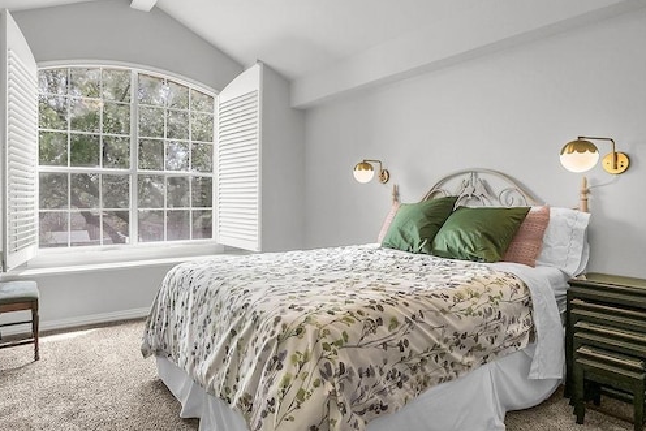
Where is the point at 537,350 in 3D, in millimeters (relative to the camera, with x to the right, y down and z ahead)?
(1126, 713, 2502)

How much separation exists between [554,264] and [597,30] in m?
1.44

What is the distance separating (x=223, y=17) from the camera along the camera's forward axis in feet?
14.2

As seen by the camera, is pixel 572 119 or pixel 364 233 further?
pixel 364 233

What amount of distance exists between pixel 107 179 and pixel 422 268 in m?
3.38

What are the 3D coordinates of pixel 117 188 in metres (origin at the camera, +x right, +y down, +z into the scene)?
(-2.11, -0.28, 4.54)

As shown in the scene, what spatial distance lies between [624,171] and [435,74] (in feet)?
5.21

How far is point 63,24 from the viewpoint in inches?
159

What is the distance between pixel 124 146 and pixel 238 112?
1227mm

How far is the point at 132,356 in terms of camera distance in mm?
3281

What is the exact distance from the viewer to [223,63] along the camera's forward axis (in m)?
5.03

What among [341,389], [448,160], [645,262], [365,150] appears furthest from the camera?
[365,150]

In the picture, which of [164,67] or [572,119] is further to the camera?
[164,67]

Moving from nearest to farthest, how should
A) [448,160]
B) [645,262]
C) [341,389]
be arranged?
[341,389]
[645,262]
[448,160]

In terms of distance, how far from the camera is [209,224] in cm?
515

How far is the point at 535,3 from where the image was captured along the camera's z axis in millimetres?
2879

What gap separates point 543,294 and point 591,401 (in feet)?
2.21

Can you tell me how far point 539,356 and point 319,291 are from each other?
4.32 feet

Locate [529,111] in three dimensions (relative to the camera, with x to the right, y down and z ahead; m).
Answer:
(1.40, -0.71, 3.18)

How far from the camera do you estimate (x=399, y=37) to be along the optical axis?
147 inches

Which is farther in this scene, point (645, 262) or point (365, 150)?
point (365, 150)

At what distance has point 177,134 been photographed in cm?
489

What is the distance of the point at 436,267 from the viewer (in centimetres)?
266
